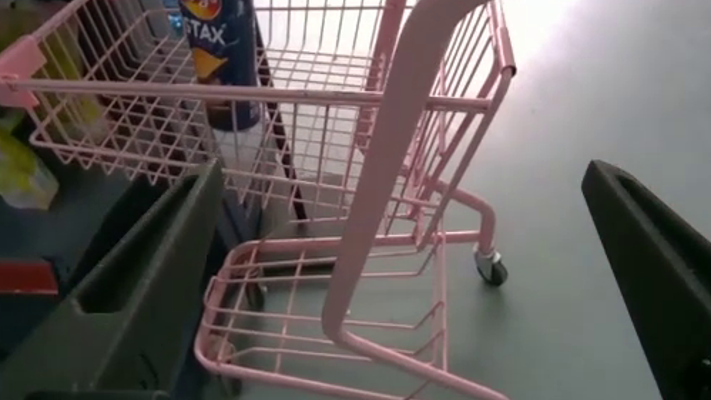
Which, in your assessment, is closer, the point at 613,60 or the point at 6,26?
the point at 6,26

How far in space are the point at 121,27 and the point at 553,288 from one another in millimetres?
986

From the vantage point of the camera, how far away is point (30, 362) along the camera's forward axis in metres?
0.069

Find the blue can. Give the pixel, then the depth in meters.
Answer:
(218, 22), 0.449 meters

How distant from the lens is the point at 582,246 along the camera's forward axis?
3.713ft

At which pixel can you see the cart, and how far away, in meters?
[395,121], 0.310 meters

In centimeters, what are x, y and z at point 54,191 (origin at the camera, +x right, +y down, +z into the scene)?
(-39.0, -1.1, 60.9)

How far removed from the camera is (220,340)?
900 millimetres

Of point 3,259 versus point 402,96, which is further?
point 3,259

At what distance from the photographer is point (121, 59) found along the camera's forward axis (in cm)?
61.4

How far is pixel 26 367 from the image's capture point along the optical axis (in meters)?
0.069

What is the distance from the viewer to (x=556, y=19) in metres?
1.812

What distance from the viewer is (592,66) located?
1.603 meters

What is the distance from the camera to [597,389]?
924 mm

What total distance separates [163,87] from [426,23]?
22.4 centimetres

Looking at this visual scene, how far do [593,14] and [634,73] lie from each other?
392mm

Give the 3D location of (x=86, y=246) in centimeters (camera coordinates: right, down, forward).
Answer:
(-33.2, 5.8, 58.0)

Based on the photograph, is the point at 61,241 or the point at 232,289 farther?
the point at 232,289

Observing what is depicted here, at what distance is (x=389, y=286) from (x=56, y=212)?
679 mm
